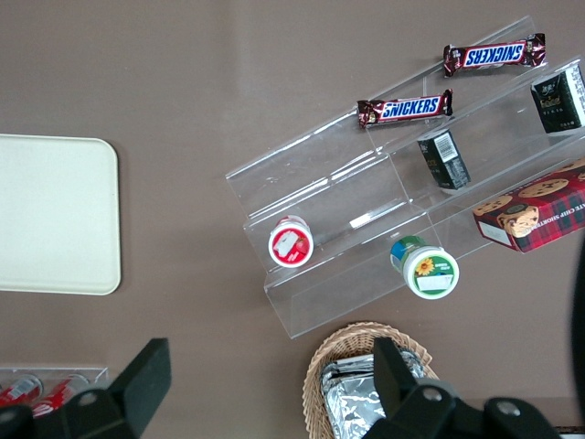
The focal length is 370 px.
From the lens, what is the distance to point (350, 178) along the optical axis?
1.849ft

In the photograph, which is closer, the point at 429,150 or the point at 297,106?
the point at 429,150

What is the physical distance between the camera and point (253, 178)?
0.566 meters

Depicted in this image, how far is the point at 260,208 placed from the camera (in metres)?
0.572

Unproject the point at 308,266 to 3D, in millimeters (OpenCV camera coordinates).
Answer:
(15, 71, 520)

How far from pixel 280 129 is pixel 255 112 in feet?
0.151

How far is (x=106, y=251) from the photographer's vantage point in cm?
59.4

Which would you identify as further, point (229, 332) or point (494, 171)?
point (229, 332)

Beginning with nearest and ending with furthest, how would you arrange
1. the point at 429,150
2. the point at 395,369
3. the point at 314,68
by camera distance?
1. the point at 395,369
2. the point at 429,150
3. the point at 314,68

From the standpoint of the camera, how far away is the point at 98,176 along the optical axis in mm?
575

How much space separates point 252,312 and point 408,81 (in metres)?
0.439

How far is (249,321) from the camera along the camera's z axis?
2.006 feet

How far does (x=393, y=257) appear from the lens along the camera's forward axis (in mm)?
402

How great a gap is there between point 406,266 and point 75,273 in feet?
1.763

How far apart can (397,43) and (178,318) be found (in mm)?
555

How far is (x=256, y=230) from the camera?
1.878 ft

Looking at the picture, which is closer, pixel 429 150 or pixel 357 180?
pixel 429 150

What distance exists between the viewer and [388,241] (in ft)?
1.841

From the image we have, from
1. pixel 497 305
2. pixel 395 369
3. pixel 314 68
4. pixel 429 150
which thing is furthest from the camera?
pixel 497 305

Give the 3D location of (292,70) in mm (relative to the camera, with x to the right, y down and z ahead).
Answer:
(-8, -219, 544)

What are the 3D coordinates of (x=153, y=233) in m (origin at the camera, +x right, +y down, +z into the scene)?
(-0.235, 0.027, 0.589)

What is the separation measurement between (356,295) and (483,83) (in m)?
0.366

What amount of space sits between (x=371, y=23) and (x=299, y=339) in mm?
509
